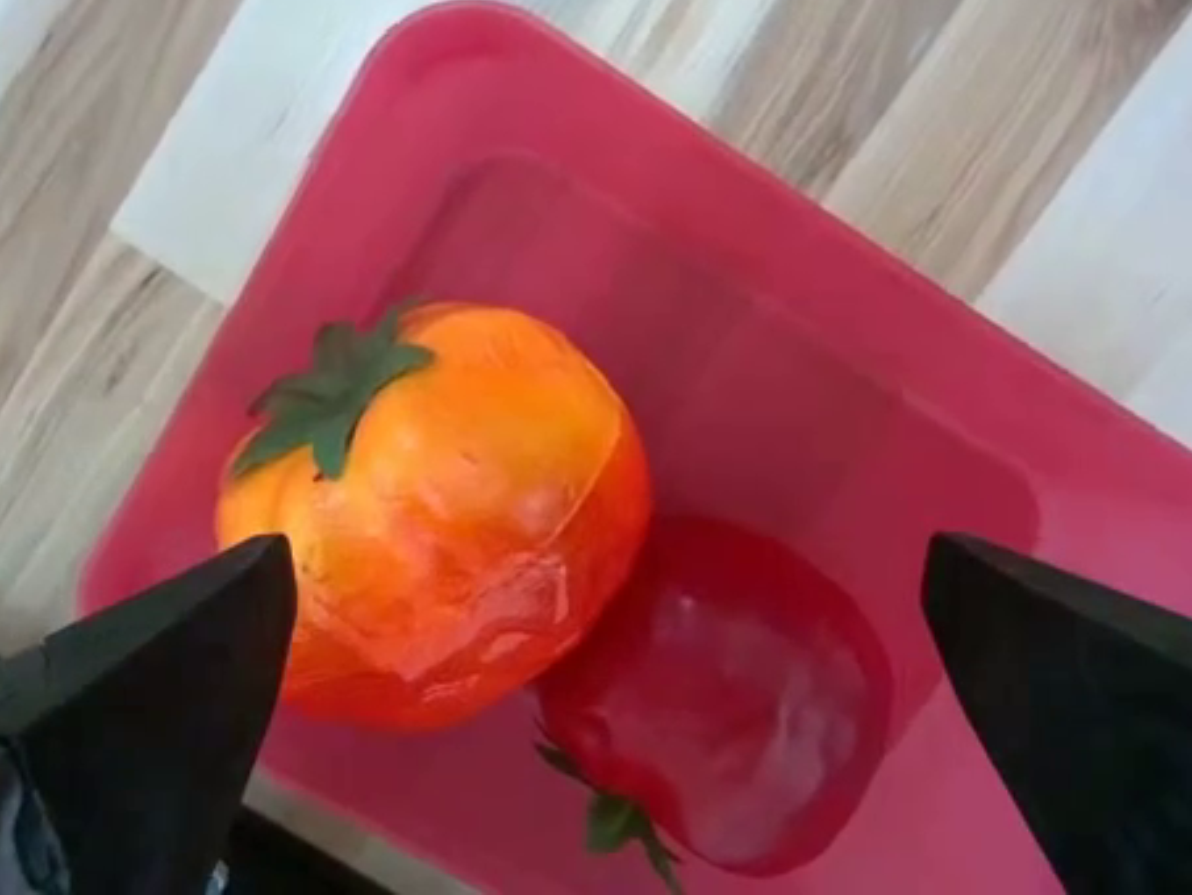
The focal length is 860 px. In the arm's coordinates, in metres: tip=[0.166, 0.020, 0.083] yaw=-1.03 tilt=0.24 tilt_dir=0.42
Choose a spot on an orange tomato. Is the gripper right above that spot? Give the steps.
Orange tomato: at (467, 530)
Spot straight below the gripper: (594, 538)
Offset right in the image ≈ -0.019 m
Offset up in the image ≈ 0.003 m
Image right, in the arm's axes = (cos(yaw), sin(yaw)) = (cos(-1.03), sin(-1.03)) = (0.515, -0.857)
Image up, in the arm's axes = (-sin(yaw), cos(yaw)) = (0.857, 0.515)
Move = offset right * image right + offset up * image up = -0.019 * (0.515, -0.857) + 0.003 * (0.857, 0.515) = (-0.007, 0.018) m
Goal = tip + move = (0.166, 0.020) + (-0.007, 0.018) = (0.159, 0.038) m
Distance to move = sqrt((-0.007)^2 + 0.018^2) = 0.019 m
Lined up (within 0.02 m)? 0.019 < 0.02, so yes
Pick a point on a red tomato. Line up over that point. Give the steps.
Red tomato: at (719, 693)
Spot straight below the gripper: (594, 538)
Offset right in the image ≈ 0.024 m
Offset up in the image ≈ -0.032 m
Image right, in the arm's axes = (cos(yaw), sin(yaw)) = (cos(-1.03), sin(-1.03)) = (0.515, -0.857)
Image up, in the arm's axes = (-sin(yaw), cos(yaw)) = (0.857, 0.515)
Move = offset right * image right + offset up * image up = 0.024 * (0.515, -0.857) + (-0.032) * (0.857, 0.515) = (-0.015, -0.037) m
Goal = tip + move = (0.166, 0.020) + (-0.015, -0.037) = (0.151, -0.017) m
Distance to move = sqrt((-0.015)^2 + (-0.037)^2) = 0.040 m
Lined up before the move (within 0.02 m)? 0.040 >= 0.02, so no
